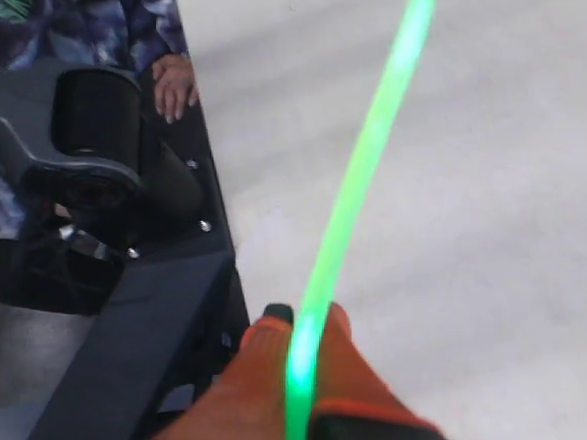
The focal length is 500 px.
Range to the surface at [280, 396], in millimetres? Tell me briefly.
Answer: Seen from the camera, the surface at [280, 396] lies at a depth of 78 millimetres.
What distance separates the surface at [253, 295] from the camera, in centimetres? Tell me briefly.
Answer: From the viewpoint of this photo, the surface at [253, 295] is 44.8 centimetres away.
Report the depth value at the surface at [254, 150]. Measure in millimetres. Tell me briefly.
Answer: In this image, the depth of the surface at [254, 150] is roughly 519 millimetres.
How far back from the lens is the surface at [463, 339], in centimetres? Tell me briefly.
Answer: The surface at [463, 339] sits 38.6 centimetres from the camera.
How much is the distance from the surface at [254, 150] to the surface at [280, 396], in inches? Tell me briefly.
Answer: The distance from the surface at [254, 150] to the surface at [280, 396] is 17.8 inches.
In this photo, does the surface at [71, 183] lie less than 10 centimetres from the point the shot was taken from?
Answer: No.
